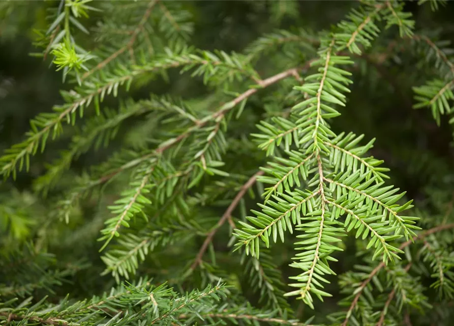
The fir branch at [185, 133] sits 18 inches from the camera.
